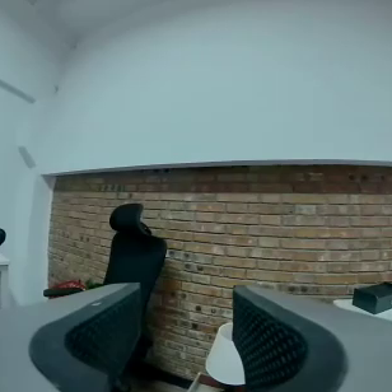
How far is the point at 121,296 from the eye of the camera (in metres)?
0.079

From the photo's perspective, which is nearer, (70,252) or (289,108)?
(289,108)

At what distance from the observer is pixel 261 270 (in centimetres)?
97.4

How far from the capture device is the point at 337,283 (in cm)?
83.6

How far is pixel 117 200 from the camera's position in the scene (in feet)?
4.436

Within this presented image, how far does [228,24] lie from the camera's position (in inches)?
45.15

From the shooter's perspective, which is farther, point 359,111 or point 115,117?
point 115,117

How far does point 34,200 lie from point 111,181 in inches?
35.48

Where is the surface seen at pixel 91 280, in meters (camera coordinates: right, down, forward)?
(-0.751, 0.617, 1.229)

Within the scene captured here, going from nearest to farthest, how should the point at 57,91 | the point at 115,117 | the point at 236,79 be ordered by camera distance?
1. the point at 236,79
2. the point at 115,117
3. the point at 57,91

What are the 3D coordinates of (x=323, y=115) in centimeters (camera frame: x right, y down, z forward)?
(66.5, -41.3, 86.1)

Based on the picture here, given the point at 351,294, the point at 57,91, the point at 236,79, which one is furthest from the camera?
the point at 57,91

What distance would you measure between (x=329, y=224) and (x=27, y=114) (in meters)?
2.604

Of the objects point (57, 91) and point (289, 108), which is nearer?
point (289, 108)

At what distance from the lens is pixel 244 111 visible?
99.9cm

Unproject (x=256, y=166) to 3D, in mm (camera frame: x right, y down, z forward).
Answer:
(345, -169, 1074)

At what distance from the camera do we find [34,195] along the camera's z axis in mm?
1514

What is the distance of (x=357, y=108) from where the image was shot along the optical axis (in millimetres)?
806

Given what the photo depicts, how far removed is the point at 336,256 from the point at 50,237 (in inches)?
87.73

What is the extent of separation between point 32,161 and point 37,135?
29.0 cm

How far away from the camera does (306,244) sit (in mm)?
925

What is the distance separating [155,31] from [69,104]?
3.514 ft

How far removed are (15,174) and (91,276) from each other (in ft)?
3.815
